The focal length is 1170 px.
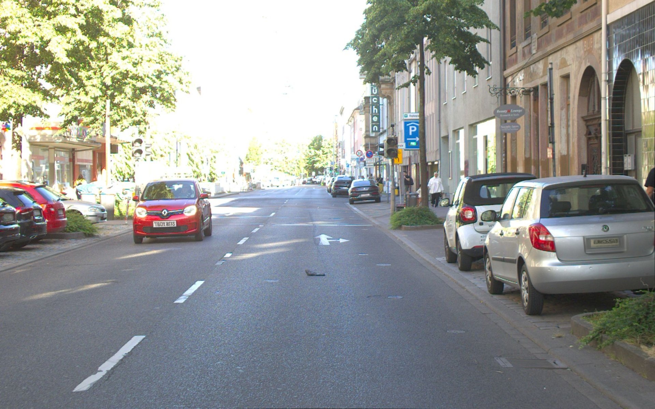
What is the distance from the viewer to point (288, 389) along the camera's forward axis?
8.39m

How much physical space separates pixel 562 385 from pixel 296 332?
3428 millimetres

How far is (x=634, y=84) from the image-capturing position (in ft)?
80.1

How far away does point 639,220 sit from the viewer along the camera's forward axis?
40.4ft

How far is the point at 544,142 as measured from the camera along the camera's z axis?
3333 centimetres

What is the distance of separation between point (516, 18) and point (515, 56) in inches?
47.7

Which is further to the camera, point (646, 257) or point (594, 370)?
point (646, 257)

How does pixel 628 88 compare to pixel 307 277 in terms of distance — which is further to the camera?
pixel 628 88

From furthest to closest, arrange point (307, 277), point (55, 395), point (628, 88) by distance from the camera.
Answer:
point (628, 88) → point (307, 277) → point (55, 395)

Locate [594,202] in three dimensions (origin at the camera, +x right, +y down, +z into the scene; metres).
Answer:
(2.89, 0.03, 12.58)

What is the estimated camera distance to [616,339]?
32.7ft

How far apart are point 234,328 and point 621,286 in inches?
161

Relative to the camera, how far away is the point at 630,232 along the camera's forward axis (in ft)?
40.3

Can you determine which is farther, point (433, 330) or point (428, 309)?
point (428, 309)

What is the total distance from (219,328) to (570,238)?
12.5ft

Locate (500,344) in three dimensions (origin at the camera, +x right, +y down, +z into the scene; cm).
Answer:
(165, 136, 1106)

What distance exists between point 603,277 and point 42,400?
21.1ft

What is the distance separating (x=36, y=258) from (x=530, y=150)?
17.7 metres

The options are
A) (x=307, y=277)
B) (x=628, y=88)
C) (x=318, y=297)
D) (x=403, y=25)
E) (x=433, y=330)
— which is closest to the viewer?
(x=433, y=330)

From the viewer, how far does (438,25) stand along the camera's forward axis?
109 ft

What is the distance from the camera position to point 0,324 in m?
12.6

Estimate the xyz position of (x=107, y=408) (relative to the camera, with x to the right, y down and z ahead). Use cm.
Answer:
(-143, 136, 770)

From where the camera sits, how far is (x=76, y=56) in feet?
91.2
